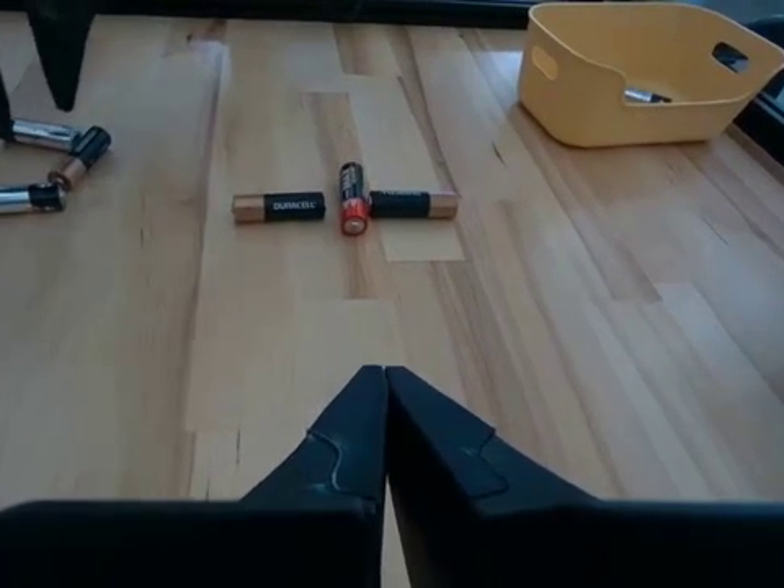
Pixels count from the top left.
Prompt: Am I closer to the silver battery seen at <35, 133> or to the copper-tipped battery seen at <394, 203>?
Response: The copper-tipped battery.

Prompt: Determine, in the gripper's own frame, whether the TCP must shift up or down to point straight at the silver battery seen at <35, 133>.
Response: Up.

